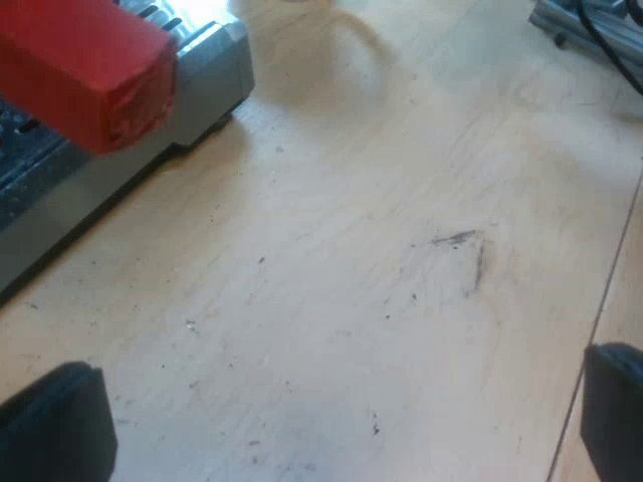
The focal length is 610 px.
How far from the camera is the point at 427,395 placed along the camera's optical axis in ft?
0.955

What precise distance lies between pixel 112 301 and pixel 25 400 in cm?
18.9

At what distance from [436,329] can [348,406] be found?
6.6cm

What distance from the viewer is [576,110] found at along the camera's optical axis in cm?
46.2

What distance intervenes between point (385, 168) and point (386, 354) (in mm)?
130

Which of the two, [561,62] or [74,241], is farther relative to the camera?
[561,62]

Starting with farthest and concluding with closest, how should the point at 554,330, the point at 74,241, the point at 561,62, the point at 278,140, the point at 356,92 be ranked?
1. the point at 561,62
2. the point at 356,92
3. the point at 278,140
4. the point at 554,330
5. the point at 74,241

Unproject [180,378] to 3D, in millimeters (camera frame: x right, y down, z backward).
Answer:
(-66, 53, -268)

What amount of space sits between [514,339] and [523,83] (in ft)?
0.764

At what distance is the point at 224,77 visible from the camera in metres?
0.345

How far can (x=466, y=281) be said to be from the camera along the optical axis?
339mm

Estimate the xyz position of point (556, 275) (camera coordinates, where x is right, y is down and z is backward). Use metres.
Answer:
(0.132, 0.011, -0.357)

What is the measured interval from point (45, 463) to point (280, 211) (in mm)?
246

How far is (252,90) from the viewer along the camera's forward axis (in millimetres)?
391

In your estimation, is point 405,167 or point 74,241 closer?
point 74,241

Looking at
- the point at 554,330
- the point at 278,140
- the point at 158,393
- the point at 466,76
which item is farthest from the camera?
the point at 466,76

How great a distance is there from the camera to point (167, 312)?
28.5 centimetres

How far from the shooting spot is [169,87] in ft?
0.360

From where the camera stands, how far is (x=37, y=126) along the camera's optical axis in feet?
0.865

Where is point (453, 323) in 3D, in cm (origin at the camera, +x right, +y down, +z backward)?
(6.5, 3.5, -31.9)

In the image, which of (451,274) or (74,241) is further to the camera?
(451,274)

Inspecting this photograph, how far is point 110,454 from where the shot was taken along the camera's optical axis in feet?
0.398

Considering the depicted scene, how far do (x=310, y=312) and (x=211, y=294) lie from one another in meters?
0.050
